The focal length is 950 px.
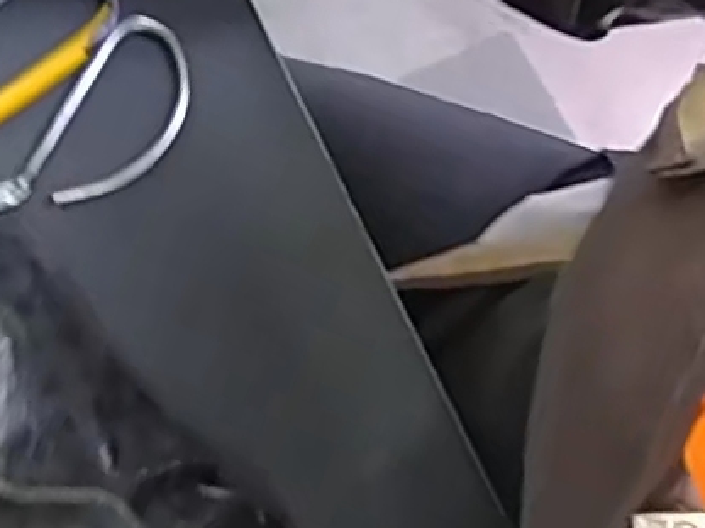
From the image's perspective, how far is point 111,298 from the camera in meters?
0.388

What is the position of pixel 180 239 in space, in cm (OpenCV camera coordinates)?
(-7.4, -1.1, 39.8)

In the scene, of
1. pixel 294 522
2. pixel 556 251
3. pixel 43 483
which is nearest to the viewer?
pixel 43 483

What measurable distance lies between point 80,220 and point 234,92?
8.8cm

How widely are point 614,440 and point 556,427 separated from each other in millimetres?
19

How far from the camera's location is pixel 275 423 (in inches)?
15.30

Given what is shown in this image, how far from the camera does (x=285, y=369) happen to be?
0.396 metres

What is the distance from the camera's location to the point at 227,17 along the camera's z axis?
16.41 inches

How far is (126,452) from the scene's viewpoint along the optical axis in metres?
0.314

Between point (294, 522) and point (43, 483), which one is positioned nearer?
point (43, 483)

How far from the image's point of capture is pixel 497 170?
1.854 ft

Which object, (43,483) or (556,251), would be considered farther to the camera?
(556,251)

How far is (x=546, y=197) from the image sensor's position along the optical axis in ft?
1.664

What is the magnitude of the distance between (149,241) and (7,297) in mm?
103

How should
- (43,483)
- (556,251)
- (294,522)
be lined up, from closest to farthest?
(43,483) < (294,522) < (556,251)

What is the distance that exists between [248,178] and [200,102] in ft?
0.132

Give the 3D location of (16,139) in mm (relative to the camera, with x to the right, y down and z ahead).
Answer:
(-143, -53, 389)

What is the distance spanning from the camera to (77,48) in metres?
0.398

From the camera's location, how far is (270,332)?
15.72 inches

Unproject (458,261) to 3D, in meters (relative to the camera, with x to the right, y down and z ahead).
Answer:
(0.050, -0.002, 0.481)

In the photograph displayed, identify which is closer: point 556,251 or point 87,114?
point 87,114

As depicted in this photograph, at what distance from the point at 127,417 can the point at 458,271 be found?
0.666 ft

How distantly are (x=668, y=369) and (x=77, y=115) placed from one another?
26.2 cm
